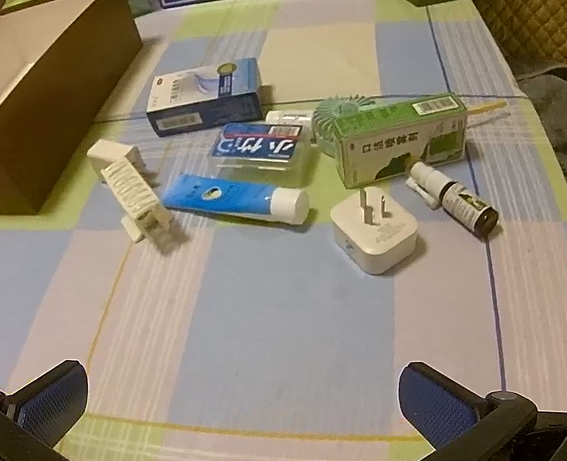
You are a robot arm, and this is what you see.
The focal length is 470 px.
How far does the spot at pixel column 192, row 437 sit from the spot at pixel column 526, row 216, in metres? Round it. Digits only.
0.31
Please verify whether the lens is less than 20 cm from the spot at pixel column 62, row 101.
No.
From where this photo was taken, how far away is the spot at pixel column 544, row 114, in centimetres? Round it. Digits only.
72
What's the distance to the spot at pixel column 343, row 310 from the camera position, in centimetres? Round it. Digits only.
34
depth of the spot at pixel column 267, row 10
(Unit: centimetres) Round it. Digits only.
67
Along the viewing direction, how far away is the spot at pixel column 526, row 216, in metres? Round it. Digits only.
0.37
